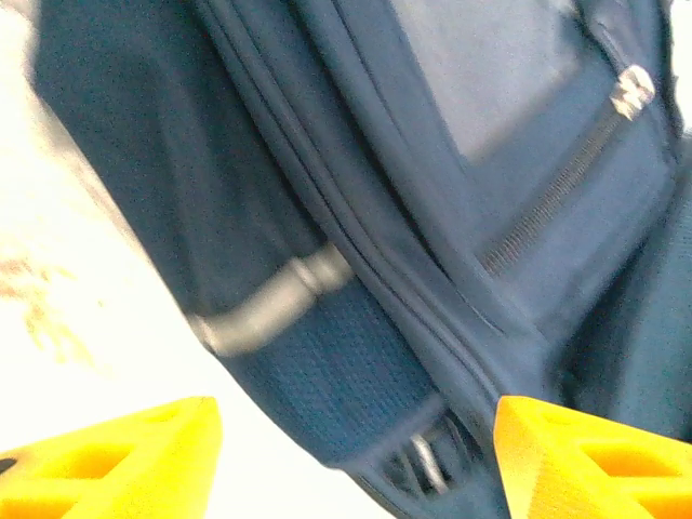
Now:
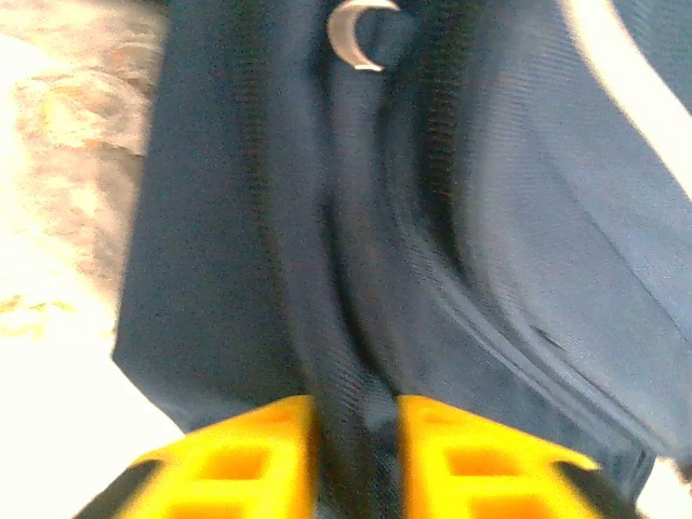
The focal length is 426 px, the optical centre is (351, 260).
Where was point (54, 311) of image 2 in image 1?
[60, 283]
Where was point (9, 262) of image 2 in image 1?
[24, 231]
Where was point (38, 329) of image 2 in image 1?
[42, 298]
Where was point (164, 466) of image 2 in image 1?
on the gripper
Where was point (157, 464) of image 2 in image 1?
on the gripper
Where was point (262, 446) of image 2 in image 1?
on the gripper
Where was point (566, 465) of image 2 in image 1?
on the gripper
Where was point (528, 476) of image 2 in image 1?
on the gripper
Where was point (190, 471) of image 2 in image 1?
on the gripper
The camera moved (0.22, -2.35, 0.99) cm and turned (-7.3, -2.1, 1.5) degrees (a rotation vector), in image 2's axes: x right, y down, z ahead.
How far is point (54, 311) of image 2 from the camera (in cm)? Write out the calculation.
In image 1: (60, 283)
Lens distortion: small
Corrected for the turn = (60, 283) rotated by (7.3, 2.1, -1.5) degrees = (82, 236)
Parallax in y = 236 - 311 = -75 px
Pixels from centre = 236 - 260 = -24 px
Depth = (focal length * move down - pixels from centre * move ahead) / parallax = (426 * (-2.35) - (-24) * 0.99) / (-75) = (-1001.1 - (-23.76)) / (-75) = -977.34 / (-75) = 13.0 cm
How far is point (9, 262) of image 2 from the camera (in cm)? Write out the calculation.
In image 1: (24, 231)
Lens distortion: small
Corrected for the turn = (24, 231) rotated by (7.3, 2.1, -1.5) degrees = (42, 186)
Parallax in y = 186 - 262 = -76 px
Pixels from centre = 186 - 260 = -74 px
Depth = (focal length * move down - pixels from centre * move ahead) / parallax = (426 * (-2.35) - (-74) * 0.99) / (-76) = (-1001.1 - (-73.26)) / (-76) = -927.84 / (-76) = 12.2 cm
